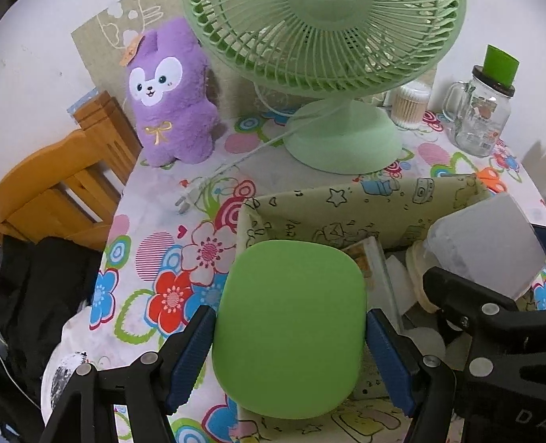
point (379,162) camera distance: 289 millimeters.
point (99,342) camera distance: 213 millimeters.
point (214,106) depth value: 317 millimeters.
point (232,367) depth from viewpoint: 97 millimeters.
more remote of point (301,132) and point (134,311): Point (301,132).
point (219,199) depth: 301 millimeters.
